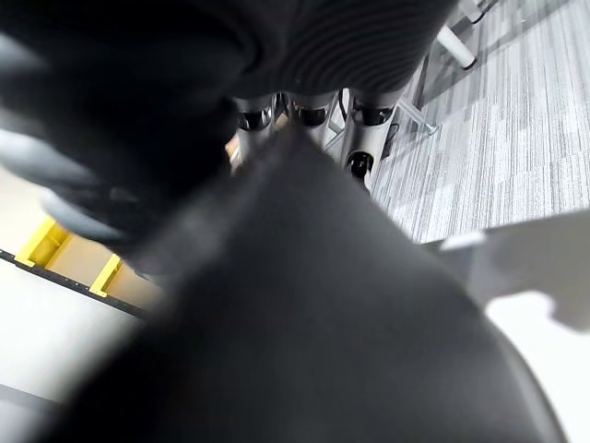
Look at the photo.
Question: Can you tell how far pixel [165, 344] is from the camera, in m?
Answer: 0.058 metres

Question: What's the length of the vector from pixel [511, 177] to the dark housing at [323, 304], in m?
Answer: 0.927 metres

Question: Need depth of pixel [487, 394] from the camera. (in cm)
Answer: 5.6 centimetres

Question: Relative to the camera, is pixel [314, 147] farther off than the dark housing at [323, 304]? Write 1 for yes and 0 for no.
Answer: 1

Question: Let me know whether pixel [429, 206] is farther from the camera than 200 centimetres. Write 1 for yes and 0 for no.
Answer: 0

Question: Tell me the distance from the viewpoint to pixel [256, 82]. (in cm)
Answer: 6.5 centimetres

